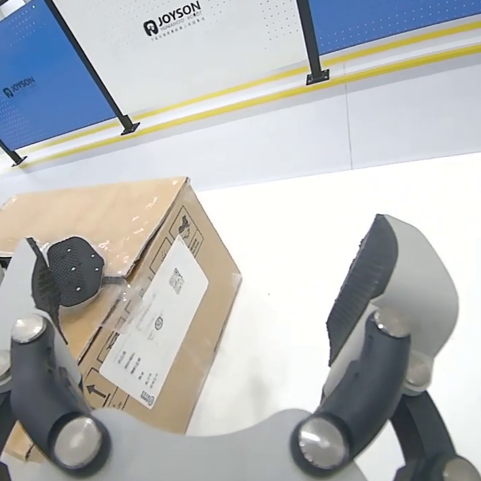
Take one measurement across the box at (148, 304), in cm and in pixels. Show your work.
Actual size ≈ 27.8 cm
Endpoints: (58, 190), (205, 376)
Size in pixels = sqrt((205 - 58)^2 + (376 - 190)^2) = 237 px
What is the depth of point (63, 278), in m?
0.26
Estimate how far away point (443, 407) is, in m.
0.26
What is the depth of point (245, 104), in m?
2.10
